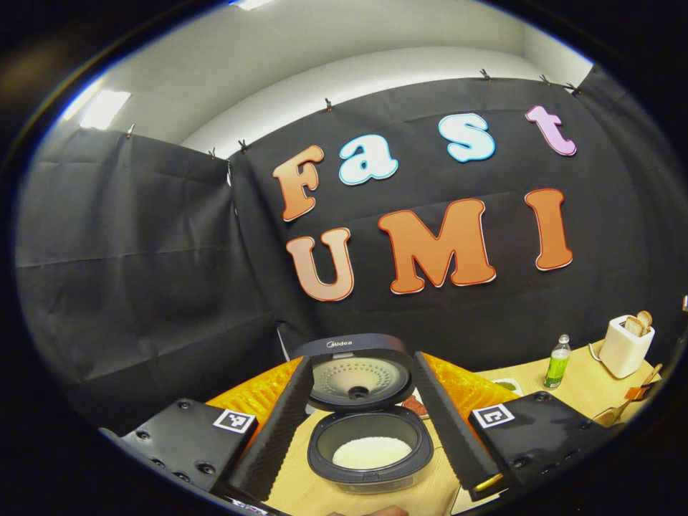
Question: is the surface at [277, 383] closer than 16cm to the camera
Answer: Yep.

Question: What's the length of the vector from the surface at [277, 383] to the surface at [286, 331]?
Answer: 111.0cm.

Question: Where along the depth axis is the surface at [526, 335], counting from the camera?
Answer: 58.0cm.

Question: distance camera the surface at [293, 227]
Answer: 100.6cm.

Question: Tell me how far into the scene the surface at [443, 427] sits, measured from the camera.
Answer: 7.0cm.

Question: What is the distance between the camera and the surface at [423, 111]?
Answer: 70.7cm.

